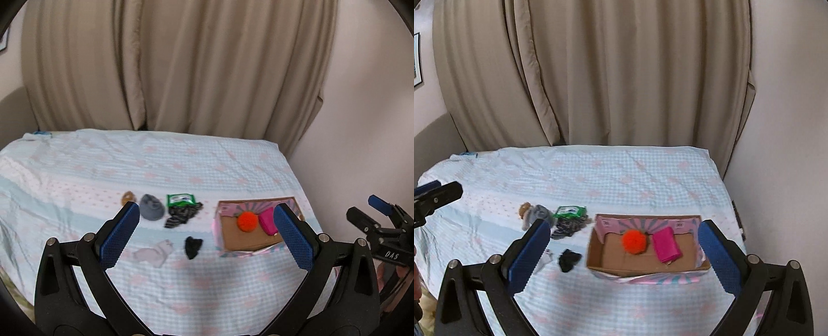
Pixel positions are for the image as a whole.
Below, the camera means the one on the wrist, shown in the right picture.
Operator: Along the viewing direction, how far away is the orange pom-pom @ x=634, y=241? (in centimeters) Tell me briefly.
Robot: The depth of the orange pom-pom @ x=634, y=241 is 46.0 cm.
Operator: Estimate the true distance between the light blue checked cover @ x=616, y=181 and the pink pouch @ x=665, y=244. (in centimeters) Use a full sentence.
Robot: The distance of the light blue checked cover @ x=616, y=181 from the pink pouch @ x=665, y=244 is about 34.5 cm.
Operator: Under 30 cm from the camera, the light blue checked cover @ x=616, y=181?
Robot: No
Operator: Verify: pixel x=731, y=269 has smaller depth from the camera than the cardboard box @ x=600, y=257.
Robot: Yes
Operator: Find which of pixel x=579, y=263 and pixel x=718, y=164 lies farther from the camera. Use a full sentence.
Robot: From the camera's viewpoint, the farther of pixel x=579, y=263 and pixel x=718, y=164 is pixel x=718, y=164.
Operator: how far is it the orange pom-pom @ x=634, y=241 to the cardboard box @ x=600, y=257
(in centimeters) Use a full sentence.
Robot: The distance separating the orange pom-pom @ x=634, y=241 and the cardboard box @ x=600, y=257 is roughly 11.2 cm.
